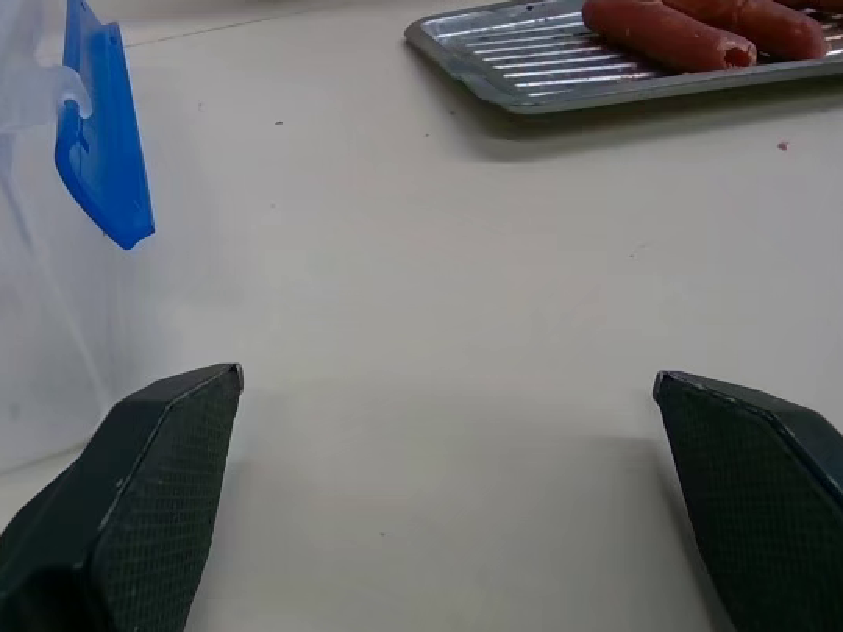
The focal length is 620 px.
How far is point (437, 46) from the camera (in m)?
0.25
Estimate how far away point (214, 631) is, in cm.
8.6
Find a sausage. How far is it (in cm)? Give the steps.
Location: (648, 28)
Edge pixels: (657, 62), (678, 12)
Span in the image = √((678 - 657)² + (62 - 12)²) = 54 px
Real span ≈ 1.9 cm
Distance = focal length × real span / span in the image = 620 × 1.9 / 54 = 21.8 cm
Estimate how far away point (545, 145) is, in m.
0.19
